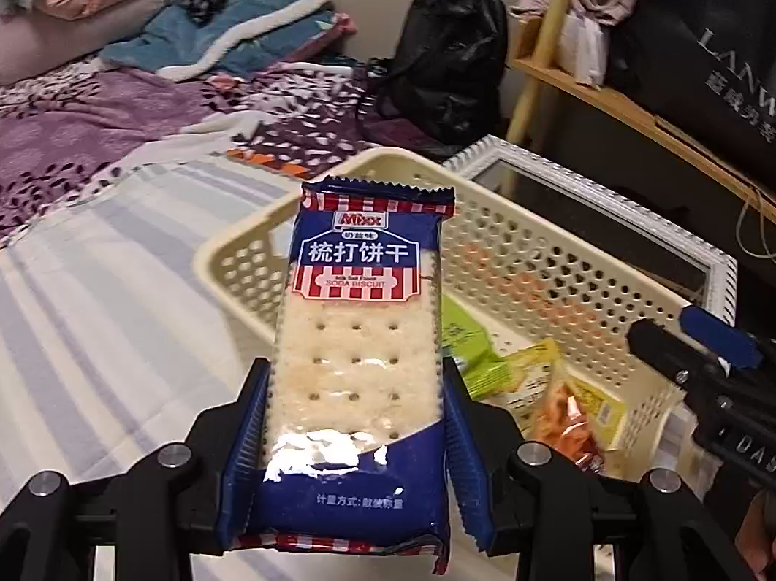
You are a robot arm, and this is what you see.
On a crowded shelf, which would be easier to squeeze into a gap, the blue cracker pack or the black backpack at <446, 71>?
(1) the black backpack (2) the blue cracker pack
(2) the blue cracker pack
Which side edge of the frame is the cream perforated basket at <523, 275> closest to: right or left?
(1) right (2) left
(1) right
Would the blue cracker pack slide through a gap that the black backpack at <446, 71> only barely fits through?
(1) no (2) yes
(2) yes
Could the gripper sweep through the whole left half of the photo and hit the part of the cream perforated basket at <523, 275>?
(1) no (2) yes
(1) no
